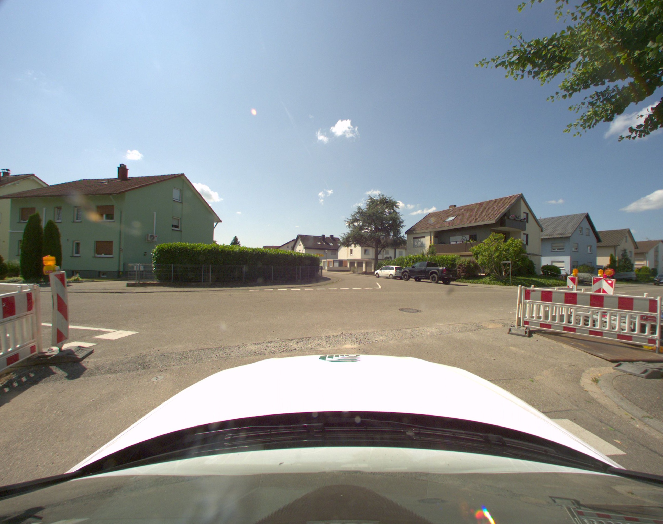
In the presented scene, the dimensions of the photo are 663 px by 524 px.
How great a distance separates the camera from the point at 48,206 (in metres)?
20.3

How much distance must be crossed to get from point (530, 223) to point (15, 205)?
174 ft

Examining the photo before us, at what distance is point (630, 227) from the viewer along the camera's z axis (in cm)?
4898

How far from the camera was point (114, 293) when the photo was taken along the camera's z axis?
11573 mm

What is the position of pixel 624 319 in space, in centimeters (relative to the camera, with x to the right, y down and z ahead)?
(613, 124, 527)

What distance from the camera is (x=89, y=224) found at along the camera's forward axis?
64.0ft

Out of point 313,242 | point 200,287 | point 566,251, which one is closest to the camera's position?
point 200,287

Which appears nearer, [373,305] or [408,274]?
[373,305]

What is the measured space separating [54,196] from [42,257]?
909cm

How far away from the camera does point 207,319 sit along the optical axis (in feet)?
20.3

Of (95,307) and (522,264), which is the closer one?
(95,307)

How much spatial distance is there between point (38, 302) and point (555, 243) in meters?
52.8

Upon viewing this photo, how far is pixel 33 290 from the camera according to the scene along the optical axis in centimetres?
352

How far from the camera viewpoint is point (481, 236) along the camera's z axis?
30.4 meters

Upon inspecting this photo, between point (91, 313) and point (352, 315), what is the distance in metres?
6.88

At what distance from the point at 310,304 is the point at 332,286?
8.42m

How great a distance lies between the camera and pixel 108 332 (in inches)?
195

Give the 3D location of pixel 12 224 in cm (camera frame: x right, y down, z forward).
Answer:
(-3381, -373, 2589)

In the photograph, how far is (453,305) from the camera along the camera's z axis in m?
9.24

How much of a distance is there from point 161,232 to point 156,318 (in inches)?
777

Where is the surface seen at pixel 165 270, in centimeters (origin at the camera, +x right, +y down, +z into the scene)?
(-977, 57, 1423)

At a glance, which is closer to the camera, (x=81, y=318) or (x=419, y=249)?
(x=81, y=318)

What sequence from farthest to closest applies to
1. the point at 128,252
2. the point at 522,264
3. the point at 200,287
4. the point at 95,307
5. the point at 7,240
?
1. the point at 7,240
2. the point at 522,264
3. the point at 128,252
4. the point at 200,287
5. the point at 95,307
